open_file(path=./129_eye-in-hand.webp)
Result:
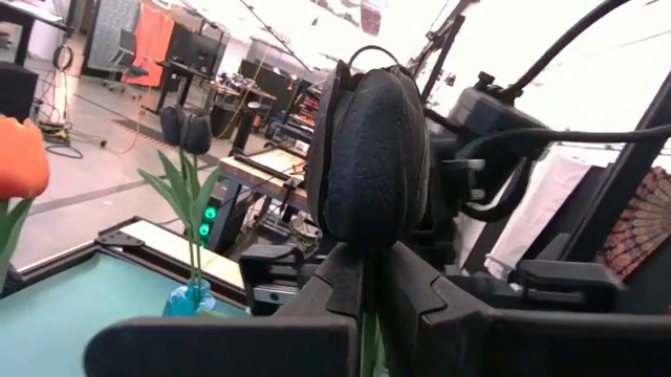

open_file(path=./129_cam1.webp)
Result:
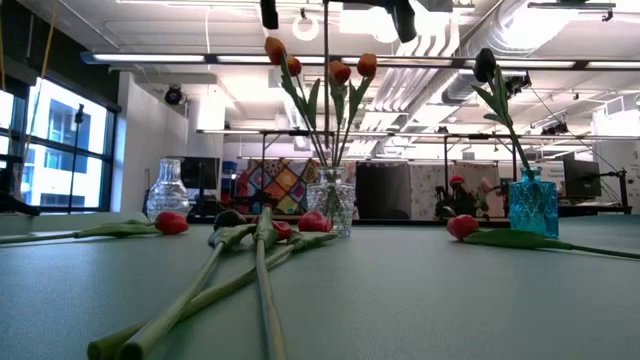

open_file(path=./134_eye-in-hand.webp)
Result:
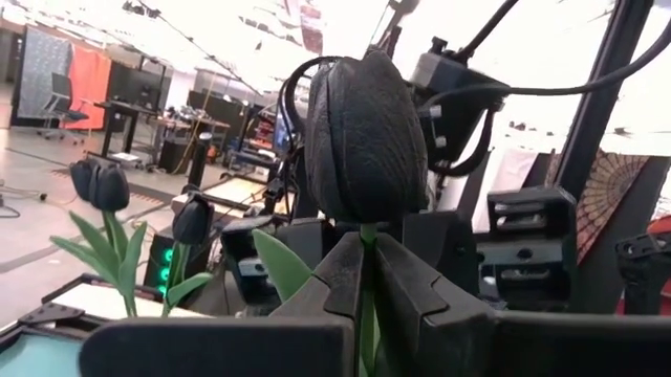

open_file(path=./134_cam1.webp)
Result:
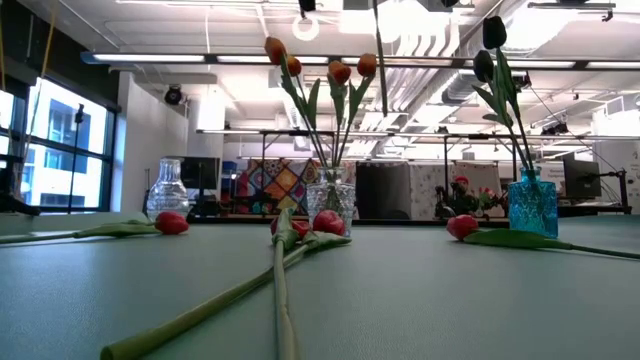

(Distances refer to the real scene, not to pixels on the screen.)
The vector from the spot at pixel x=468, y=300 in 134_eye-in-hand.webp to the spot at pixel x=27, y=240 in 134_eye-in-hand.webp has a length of 11.1 feet.
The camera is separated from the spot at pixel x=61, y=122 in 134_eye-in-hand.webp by 16.7 feet.
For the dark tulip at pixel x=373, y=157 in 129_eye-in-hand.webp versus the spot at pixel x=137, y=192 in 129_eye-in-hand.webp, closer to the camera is the dark tulip at pixel x=373, y=157 in 129_eye-in-hand.webp.
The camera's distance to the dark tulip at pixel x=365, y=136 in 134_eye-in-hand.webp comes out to 0.3 feet.
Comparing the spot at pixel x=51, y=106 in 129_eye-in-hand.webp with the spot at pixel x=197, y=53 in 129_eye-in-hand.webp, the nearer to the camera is the spot at pixel x=51, y=106 in 129_eye-in-hand.webp.
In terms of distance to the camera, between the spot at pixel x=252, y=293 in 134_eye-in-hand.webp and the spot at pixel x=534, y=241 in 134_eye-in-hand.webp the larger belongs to the spot at pixel x=252, y=293 in 134_eye-in-hand.webp.
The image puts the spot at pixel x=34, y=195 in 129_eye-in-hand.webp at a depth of 0.6 feet.
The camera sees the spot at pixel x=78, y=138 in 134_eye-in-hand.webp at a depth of 17.2 feet.
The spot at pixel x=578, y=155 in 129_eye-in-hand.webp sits 10.7 feet from the camera.
